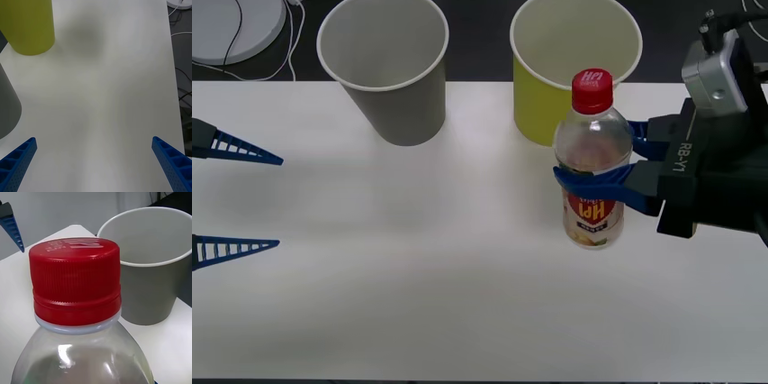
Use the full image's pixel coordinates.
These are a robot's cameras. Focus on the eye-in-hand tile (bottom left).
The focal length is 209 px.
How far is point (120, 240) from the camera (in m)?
0.527
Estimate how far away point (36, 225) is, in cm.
176.9
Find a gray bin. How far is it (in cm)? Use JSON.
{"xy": [152, 267], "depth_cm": 36.9}
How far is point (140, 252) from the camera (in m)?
0.566
